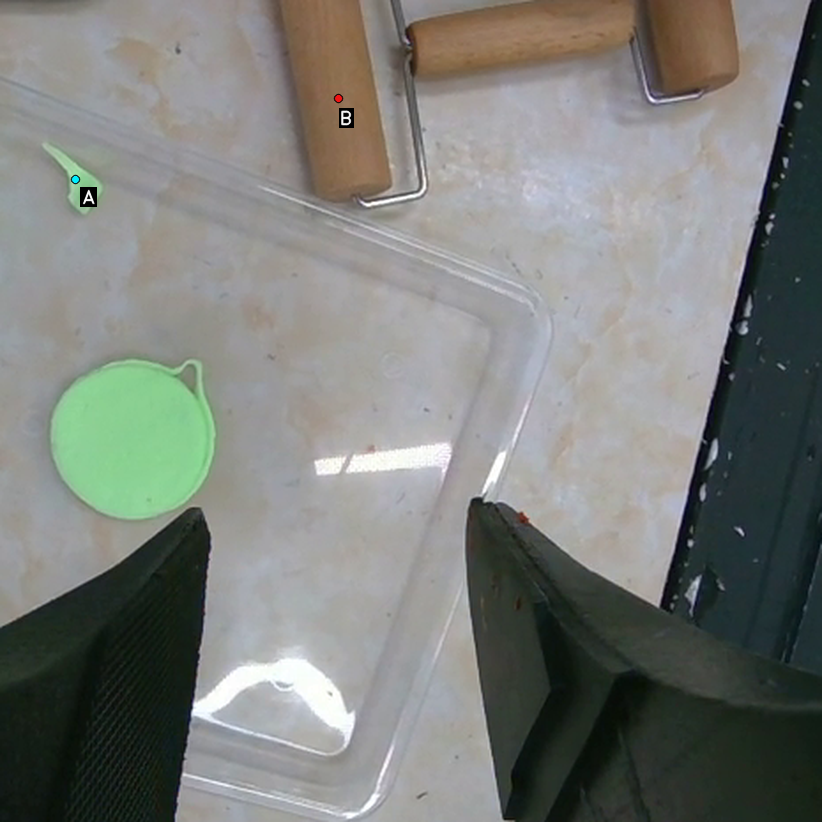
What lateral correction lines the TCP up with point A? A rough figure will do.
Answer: Left 11 centimetres.
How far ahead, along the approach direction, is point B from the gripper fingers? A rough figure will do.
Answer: 20 centimetres.
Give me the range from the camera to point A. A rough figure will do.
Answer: 30 centimetres.
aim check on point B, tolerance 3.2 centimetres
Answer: Yes.
